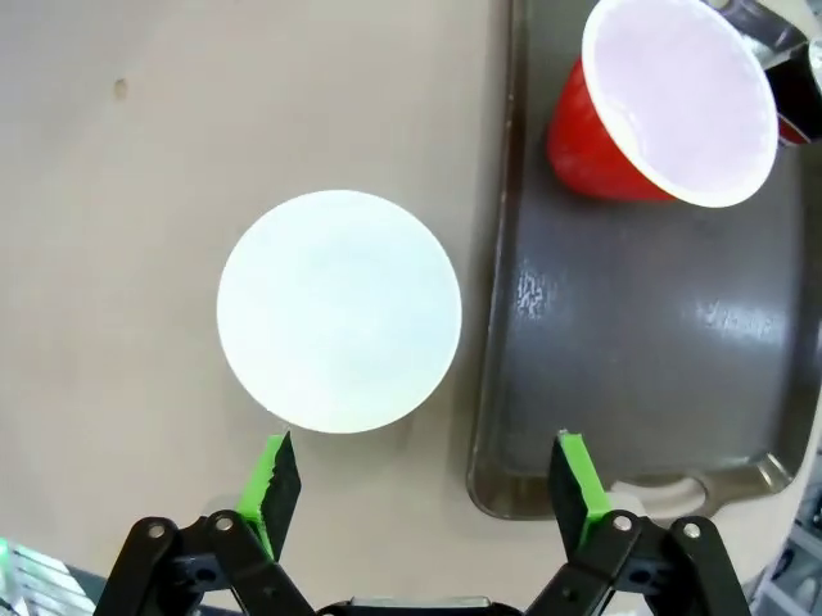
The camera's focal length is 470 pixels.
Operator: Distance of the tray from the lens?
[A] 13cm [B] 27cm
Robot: B
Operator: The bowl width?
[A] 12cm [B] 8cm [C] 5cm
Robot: A
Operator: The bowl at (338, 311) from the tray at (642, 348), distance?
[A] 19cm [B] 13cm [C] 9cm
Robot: A
